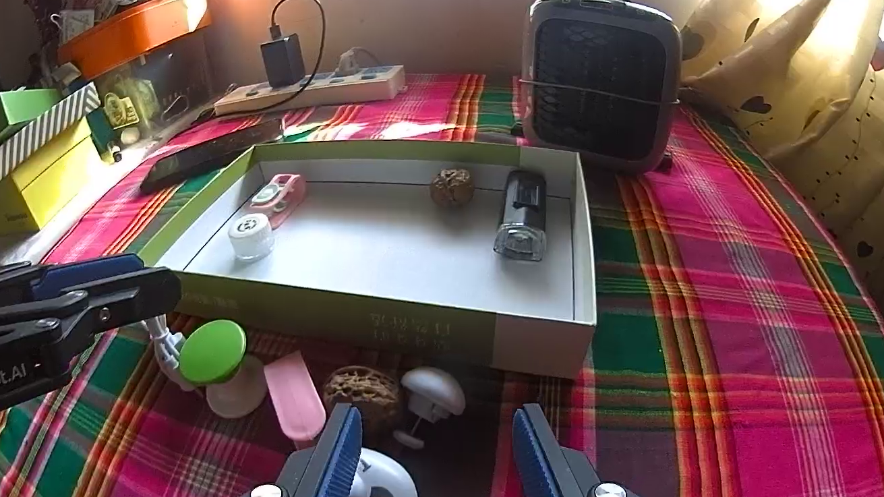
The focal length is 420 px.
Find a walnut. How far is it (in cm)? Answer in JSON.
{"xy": [453, 187], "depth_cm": 24.0}
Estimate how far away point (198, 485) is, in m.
0.144
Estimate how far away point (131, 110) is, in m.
0.469
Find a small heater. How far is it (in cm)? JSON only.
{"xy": [599, 60], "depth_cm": 23.2}
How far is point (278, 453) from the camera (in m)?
0.154
